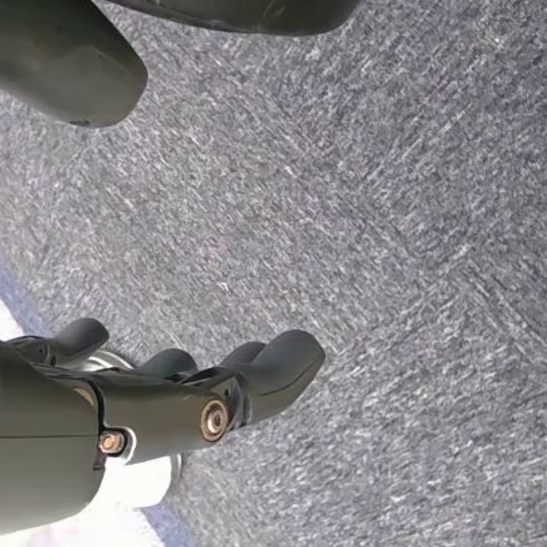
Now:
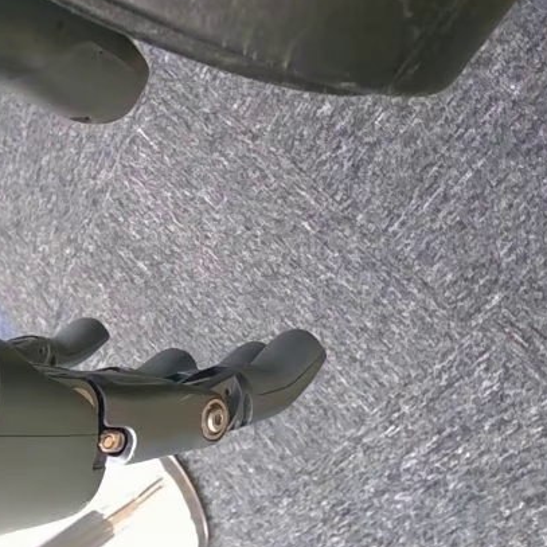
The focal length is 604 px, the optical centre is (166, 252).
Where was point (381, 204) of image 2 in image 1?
[361, 152]
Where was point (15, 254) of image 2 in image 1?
[4, 186]
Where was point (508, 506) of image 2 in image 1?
[458, 443]
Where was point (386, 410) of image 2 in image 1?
[353, 352]
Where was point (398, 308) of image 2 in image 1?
[371, 255]
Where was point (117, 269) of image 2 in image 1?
[104, 205]
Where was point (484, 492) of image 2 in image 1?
[437, 431]
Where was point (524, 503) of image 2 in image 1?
[472, 441]
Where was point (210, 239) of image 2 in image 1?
[195, 180]
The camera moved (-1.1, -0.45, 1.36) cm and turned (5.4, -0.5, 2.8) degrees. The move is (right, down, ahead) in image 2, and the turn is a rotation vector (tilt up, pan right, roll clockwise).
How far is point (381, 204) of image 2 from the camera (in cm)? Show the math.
Match in image 1: (361, 152)
Lens distortion: small
Without the rotation = (361, 152) rotated by (-5.4, 0.5, -2.8) degrees = (361, 200)
Shift in x = 361 - 381 = -20 px
Pixels from centre = 361 - 166 = 195 px
Depth = (focal length × move right - pixels from centre × move ahead) / shift = (604 × (-1.1) - 195 × 1.36) / (-20) = (-664.4 - 265.2) / (-20) = -929.6 / (-20) = 46.5 cm
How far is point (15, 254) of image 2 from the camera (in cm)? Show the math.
Match in image 1: (4, 186)
Lens distortion: small
Without the rotation = (4, 186) rotated by (-5.4, 0.5, -2.8) degrees = (9, 251)
Shift in x = 9 - 15 = -6 px, too small to triangulate
Depth ≈ 78.9 cm
